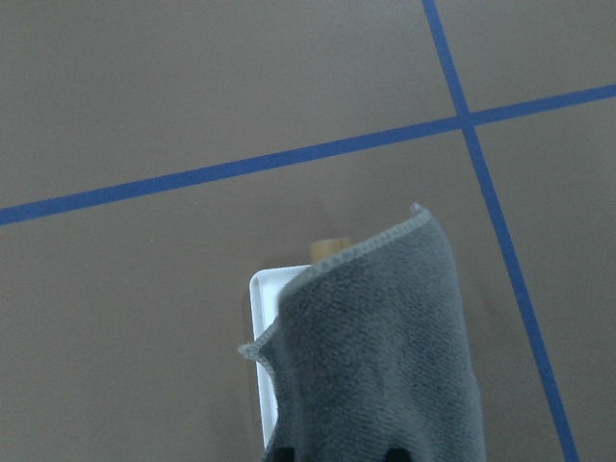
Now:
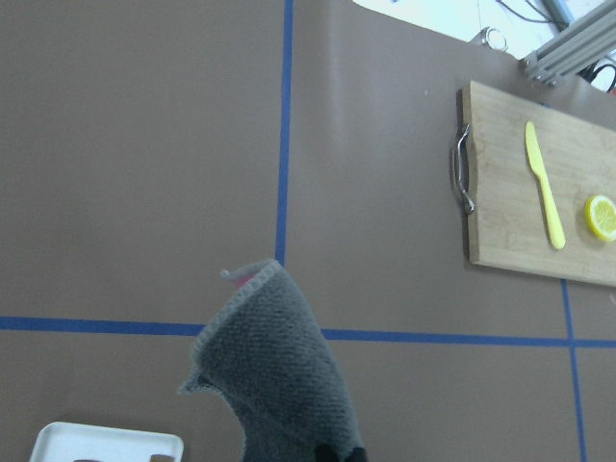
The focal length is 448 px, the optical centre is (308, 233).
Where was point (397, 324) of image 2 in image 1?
[605, 76]
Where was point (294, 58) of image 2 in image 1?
out of view
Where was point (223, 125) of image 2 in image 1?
out of view
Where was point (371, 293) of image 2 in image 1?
[559, 45]
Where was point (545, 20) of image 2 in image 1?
out of view
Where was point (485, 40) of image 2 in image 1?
out of view
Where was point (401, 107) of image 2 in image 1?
out of view
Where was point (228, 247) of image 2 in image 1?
[368, 36]
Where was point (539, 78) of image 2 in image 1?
out of view
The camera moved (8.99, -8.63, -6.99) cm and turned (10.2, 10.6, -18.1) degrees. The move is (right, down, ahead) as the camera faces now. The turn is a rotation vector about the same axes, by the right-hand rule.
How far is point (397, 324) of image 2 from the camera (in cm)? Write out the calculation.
Same point in image 1: (605, 76)
Lens distortion: small
With the camera's turn undone = (605, 76) rotated by (-10.2, -10.6, 18.1) degrees = (510, 245)
Disparity in x = 510 − 397 = 113 px
Pixels from centre = 510 − 308 = 202 px
Depth = (focal length × move right − pixels from centre × move ahead) ÷ disparity = (448 × 8.99 − 202 × (-6.99)) ÷ 113 = (4027.52 − (-1411.98)) ÷ 113 = 5439.5 ÷ 113 = 48.1 cm
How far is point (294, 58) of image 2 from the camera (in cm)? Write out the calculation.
Same point in image 1: out of view, so can't triangulate
Estimated depth ≈ 50.1 cm
